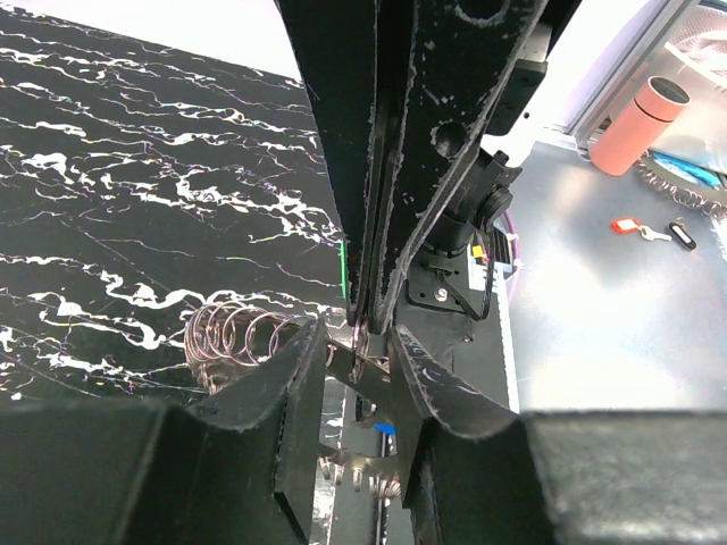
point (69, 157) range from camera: 476 mm
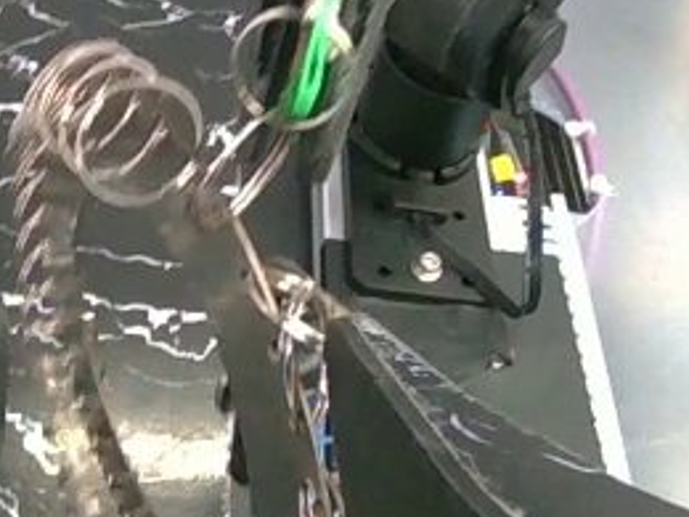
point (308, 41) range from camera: 144 mm
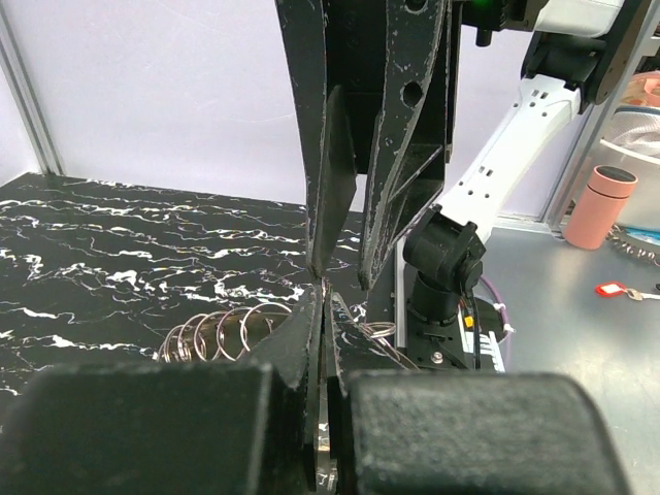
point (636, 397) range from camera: 463 mm
